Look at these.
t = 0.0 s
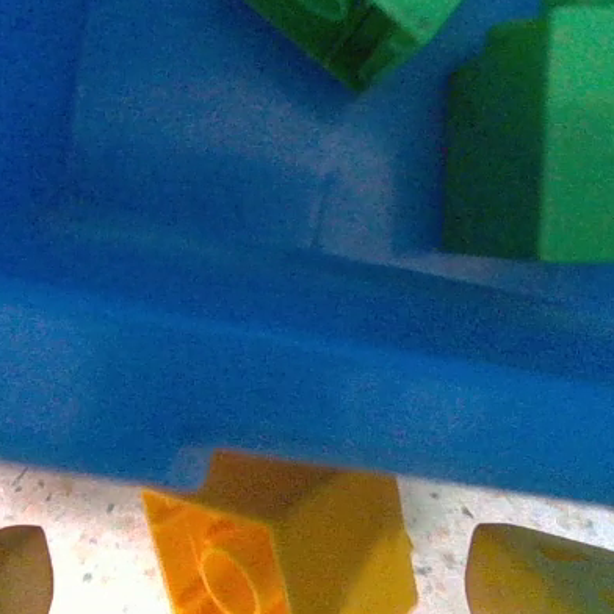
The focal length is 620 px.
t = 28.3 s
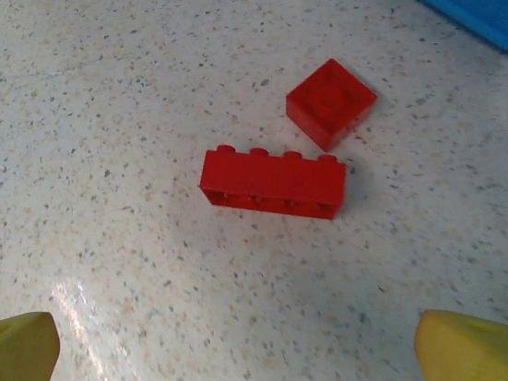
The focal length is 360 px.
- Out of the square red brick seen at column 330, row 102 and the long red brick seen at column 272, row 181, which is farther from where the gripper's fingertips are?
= square red brick
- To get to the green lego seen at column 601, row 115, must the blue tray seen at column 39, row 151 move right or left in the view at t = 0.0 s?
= right
